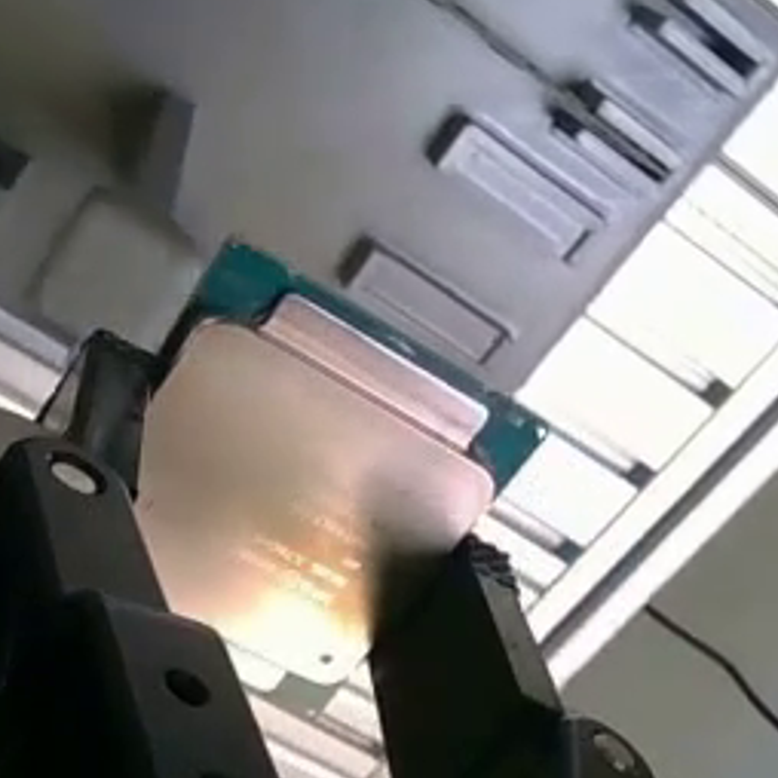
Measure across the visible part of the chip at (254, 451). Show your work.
Actual span ≈ 3.9 cm
Endpoints: (157, 393), (435, 560)
Span in pixels = sqrt((435 - 157)^2 + (560 - 393)^2) = 324 px
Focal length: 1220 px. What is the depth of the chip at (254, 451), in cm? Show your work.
Distance = focal length * actual span / span in pixels = 1220 * 3.9 / 324 = 14.7 cm
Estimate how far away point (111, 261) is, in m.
0.395
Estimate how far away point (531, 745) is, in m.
0.119
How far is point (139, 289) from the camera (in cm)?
39.9
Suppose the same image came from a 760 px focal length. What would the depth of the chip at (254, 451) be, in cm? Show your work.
Distance = focal length * actual span / span in pixels = 760 * 3.9 / 324 = 9.1 cm
